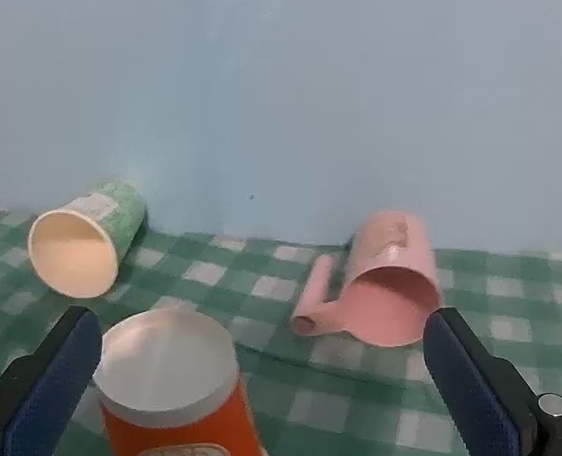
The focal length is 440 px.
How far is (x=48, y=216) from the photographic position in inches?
13.32

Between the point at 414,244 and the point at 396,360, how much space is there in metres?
0.086

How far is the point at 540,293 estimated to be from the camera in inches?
13.82

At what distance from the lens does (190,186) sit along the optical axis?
0.444 metres

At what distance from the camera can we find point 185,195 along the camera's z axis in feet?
1.478

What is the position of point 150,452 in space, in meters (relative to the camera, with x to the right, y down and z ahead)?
(-0.051, 0.090, 0.154)

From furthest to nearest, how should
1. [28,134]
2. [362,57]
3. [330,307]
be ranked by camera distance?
1. [28,134]
2. [362,57]
3. [330,307]

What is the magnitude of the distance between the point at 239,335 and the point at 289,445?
0.107 m

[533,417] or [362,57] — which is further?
[362,57]

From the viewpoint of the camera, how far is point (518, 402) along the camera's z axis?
0.234 ft

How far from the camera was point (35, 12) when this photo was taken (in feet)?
1.250

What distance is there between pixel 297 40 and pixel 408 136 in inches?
5.02

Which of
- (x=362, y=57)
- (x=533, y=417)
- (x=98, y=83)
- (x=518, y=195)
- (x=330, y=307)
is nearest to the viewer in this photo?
(x=533, y=417)

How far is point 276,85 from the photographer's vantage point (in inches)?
14.77

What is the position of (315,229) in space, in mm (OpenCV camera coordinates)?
(34, 1, 437)

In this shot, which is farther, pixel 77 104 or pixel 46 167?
pixel 46 167

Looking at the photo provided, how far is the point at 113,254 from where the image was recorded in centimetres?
34.6

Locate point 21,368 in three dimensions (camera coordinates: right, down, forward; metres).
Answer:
(-0.055, 0.031, 0.079)

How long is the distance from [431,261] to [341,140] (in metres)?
0.142

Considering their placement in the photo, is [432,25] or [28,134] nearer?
[432,25]

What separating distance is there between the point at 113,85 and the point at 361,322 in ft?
1.067

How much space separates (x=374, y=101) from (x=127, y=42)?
0.241m

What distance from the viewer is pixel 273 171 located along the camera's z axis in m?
0.417
